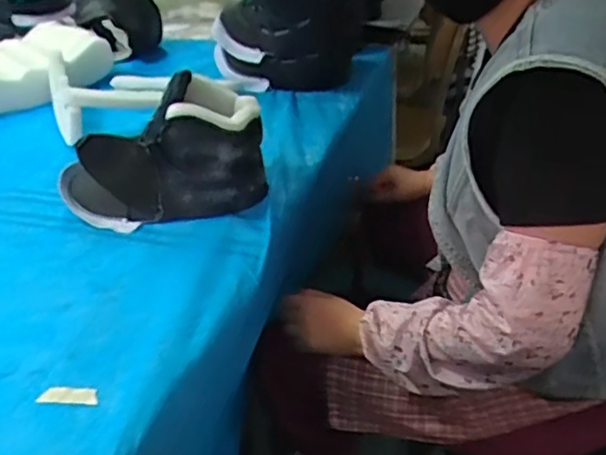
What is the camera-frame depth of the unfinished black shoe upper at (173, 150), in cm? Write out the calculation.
Edge pixels: (58, 182), (267, 182)
True span across the view ≈ 27.0 cm
Span in the image = 267 − 58 = 209 px
Focal length ≈ 630 px
Depth = focal length × true span ÷ span in the image = 630 × 27.0 ÷ 209 = 81.4 cm
